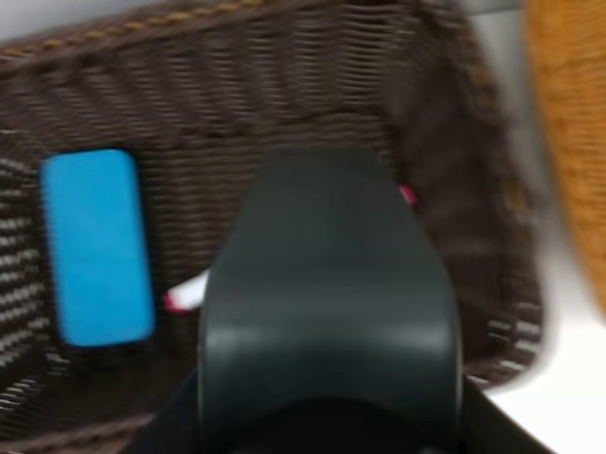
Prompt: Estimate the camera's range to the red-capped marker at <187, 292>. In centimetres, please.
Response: 32.9 cm

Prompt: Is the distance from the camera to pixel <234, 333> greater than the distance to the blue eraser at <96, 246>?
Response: No

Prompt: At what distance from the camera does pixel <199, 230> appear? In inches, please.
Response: 13.1 in

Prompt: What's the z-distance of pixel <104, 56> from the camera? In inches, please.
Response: 10.7 in

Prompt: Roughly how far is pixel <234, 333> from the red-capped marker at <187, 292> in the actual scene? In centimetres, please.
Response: 25.5 cm

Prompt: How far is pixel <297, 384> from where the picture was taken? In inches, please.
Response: 3.2 in

